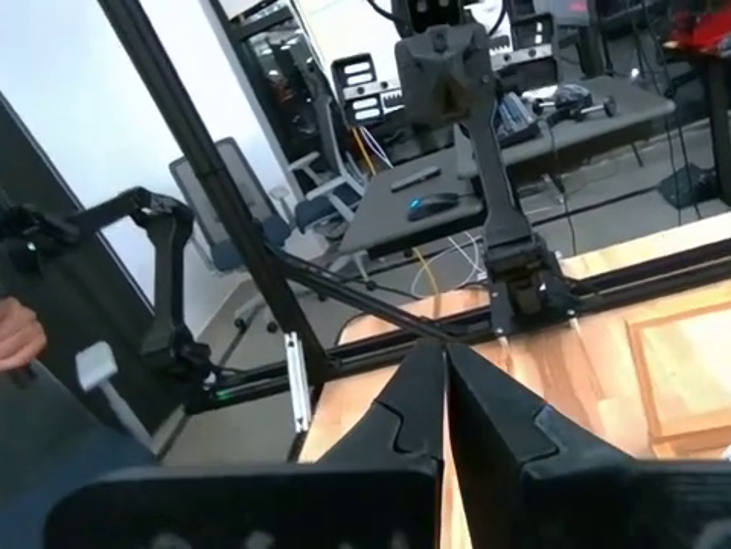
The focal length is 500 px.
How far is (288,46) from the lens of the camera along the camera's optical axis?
3.419 metres

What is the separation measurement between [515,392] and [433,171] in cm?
136.4

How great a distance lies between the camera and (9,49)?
231.9cm

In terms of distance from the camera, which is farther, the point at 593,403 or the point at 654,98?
the point at 654,98

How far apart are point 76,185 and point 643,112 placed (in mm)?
2417

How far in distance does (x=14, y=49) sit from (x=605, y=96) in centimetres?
254.1

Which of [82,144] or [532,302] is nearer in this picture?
[532,302]

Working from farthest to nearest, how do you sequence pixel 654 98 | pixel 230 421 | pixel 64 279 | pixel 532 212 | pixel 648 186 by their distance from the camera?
pixel 532 212, pixel 648 186, pixel 230 421, pixel 64 279, pixel 654 98

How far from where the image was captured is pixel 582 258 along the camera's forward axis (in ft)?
2.749

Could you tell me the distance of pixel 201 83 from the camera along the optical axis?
3.335 meters

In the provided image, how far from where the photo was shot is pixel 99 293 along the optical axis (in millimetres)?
2177

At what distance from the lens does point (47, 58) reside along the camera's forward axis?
8.216ft

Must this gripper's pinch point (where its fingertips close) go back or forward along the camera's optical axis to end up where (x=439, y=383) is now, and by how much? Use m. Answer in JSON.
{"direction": "back", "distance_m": 0.027}

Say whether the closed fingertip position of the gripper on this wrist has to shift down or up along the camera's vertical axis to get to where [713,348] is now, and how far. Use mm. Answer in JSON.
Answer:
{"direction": "down", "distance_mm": 69}

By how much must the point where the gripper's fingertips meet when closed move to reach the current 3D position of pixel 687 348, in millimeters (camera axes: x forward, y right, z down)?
(460, 373, 72)

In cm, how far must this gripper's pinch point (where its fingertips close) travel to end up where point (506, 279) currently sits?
63.9

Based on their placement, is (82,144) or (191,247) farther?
(191,247)

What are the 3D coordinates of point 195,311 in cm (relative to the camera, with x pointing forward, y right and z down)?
(359.8, -119.0, 26.3)

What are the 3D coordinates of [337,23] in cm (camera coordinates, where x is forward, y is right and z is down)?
(309.6, -17.0, -156.6)

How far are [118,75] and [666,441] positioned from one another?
10.759ft

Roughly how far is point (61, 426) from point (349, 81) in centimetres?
160.3

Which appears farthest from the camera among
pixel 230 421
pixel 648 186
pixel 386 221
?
pixel 648 186

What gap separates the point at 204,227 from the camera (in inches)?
129.59

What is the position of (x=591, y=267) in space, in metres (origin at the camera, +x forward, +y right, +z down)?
(0.797, 0.379, -0.012)

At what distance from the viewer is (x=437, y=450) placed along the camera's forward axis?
2.40 inches

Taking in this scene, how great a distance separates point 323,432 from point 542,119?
0.847m

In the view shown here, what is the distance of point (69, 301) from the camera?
6.749 ft
